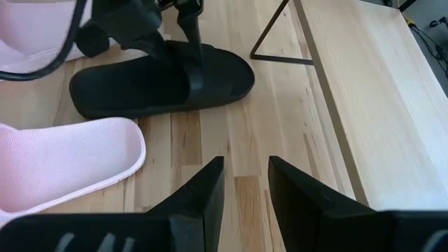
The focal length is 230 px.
In the photo, the black slide at <138, 87> appears, relative to the pink slide at <63, 161>, more to the right.
Considering only the image's vertical axis, the way the black slide at <138, 87> lies from the pink slide at <63, 161> is up.
